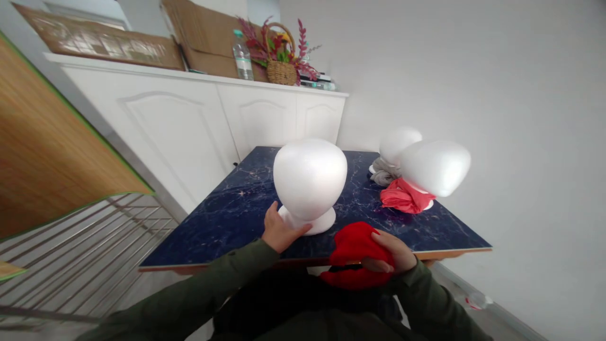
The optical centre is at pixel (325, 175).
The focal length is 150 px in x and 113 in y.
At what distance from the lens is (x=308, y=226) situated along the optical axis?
314 mm

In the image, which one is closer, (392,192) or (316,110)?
(392,192)

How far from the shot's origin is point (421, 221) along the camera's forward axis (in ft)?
1.53

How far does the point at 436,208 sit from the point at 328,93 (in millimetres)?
981

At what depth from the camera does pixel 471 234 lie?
1.445 ft

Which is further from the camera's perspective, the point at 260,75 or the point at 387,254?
the point at 260,75

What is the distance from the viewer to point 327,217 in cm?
40.9

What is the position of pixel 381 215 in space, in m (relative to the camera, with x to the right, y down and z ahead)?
(0.179, 0.169, 0.474)

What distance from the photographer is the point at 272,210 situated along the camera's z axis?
0.34 m

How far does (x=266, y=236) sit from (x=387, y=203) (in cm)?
37.8

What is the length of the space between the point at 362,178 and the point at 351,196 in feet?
0.61

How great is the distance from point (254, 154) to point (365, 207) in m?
0.68

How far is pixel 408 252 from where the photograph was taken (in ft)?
0.70

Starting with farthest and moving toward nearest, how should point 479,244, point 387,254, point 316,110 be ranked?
1. point 316,110
2. point 479,244
3. point 387,254

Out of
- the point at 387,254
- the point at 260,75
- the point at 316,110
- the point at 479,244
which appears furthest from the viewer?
the point at 316,110

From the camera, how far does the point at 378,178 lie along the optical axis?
2.049ft

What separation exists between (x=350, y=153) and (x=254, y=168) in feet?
1.86

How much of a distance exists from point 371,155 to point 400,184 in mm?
503

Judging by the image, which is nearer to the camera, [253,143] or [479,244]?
[479,244]

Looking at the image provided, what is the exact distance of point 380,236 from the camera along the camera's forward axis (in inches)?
8.26

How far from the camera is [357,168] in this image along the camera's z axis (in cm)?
76.2

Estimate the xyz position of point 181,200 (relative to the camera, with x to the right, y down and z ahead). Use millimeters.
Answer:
(-928, 215, 955)

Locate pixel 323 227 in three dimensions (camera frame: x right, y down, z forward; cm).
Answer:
(-0.6, 17.6, 38.2)
